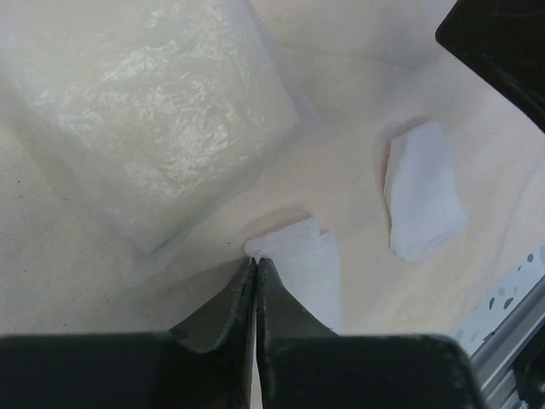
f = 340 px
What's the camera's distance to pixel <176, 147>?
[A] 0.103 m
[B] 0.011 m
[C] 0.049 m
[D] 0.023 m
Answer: A
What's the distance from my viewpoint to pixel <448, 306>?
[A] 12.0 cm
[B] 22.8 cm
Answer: B
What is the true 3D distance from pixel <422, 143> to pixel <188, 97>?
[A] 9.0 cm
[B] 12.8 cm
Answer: B
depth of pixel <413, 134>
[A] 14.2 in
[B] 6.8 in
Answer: B
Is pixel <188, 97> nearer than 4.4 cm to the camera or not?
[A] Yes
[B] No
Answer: B
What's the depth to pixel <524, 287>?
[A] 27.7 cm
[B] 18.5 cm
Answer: A
